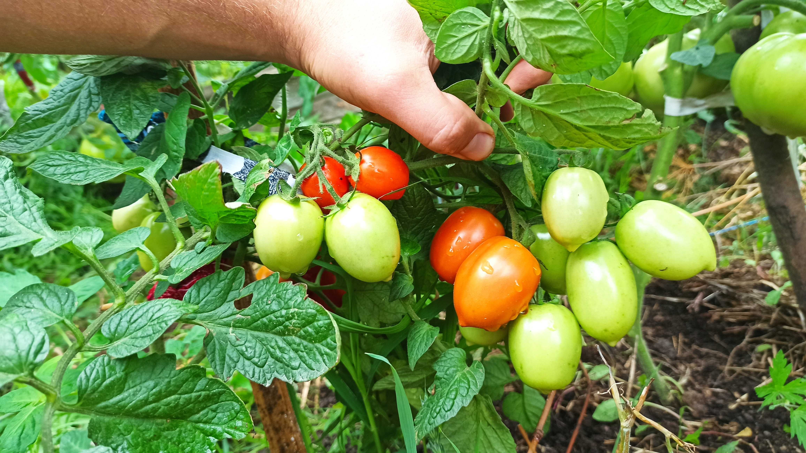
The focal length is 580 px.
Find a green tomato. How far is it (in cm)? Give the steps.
Position in the image: (665, 241)
Endpoints: (619, 221), (716, 263)
Apparent size = √((716 − 619)² + (263 − 221)²) = 106 px
Physical size ≈ 5.9 cm
Distance from the camera = focal length × physical size / apparent size = 580 × 5.9 / 106 = 32.3 cm
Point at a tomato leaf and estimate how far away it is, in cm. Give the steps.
Position in the image: (587, 117)
Endpoints: (514, 106), (667, 130)
Apparent size = √((667 − 514)² + (130 − 106)²) = 155 px
Physical size ≈ 7.8 cm
Distance from the camera = focal length × physical size / apparent size = 580 × 7.8 / 155 = 29.2 cm
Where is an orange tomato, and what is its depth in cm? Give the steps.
Position in the image: (495, 284)
Endpoints: (464, 326), (522, 244)
Apparent size = √((522 − 464)² + (326 − 244)²) = 100 px
Physical size ≈ 5.7 cm
Distance from the camera = focal length × physical size / apparent size = 580 × 5.7 / 100 = 33.1 cm
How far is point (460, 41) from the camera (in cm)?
29.3
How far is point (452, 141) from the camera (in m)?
0.34
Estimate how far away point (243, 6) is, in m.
0.41
